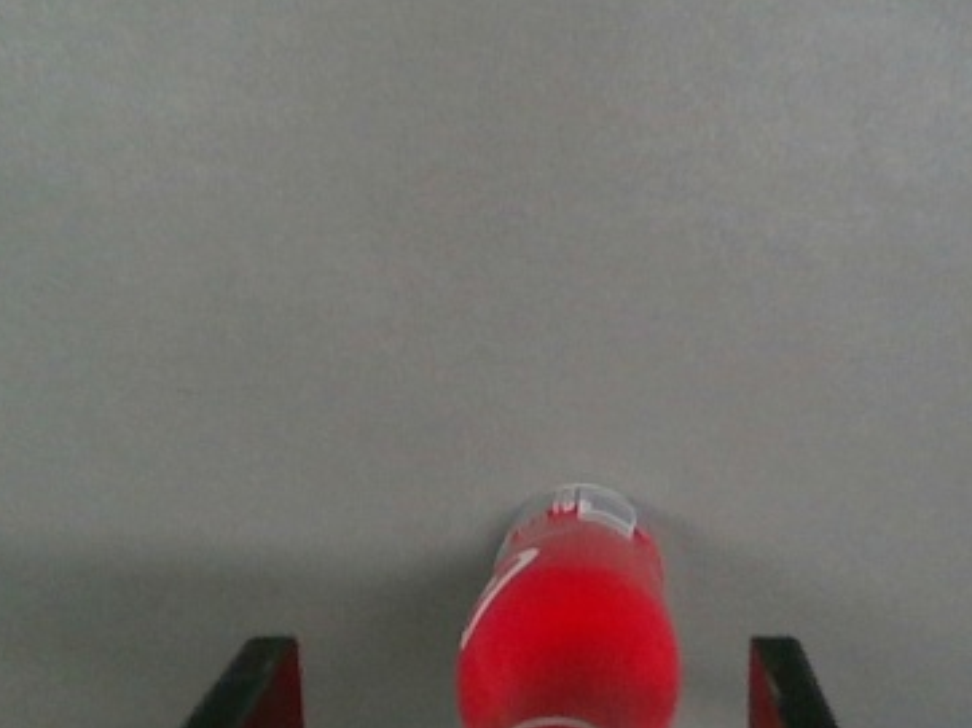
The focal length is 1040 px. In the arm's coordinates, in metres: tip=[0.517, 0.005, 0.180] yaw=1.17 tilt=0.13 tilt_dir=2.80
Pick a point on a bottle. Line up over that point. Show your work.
Bottle: pixel (573, 713)
Going straight down, the gripper lands at: (543, 535)
Gap right in the picture ≈ 0.008 m
Gap up in the picture ≈ -0.018 m
Picture right, in the arm's axes = (cos(yaw), sin(yaw)) = (cos(1.17), sin(1.17)) = (0.390, 0.921)
Picture up, in the arm's axes = (-sin(yaw), cos(yaw)) = (-0.921, 0.390)
Move = gap right * picture right + gap up * picture up = 0.008 * (0.390, 0.921) + (-0.018) * (-0.921, 0.390) = (0.020, 0.000) m
New position = tip + move = (0.517, 0.005) + (0.020, 0.000) = (0.537, 0.005) m
Length of the move = sqrt(0.020^2 + 0.000^2) = 0.02000 m
Lined up already (within 0.02 m)? 0.02000 >= 0.02, so no
